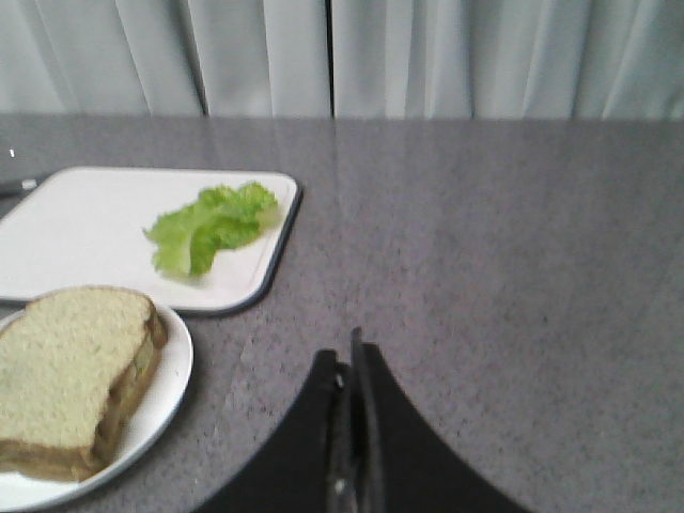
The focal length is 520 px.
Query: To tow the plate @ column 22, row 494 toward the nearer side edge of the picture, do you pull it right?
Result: No
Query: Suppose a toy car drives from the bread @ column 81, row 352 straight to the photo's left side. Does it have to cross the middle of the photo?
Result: No
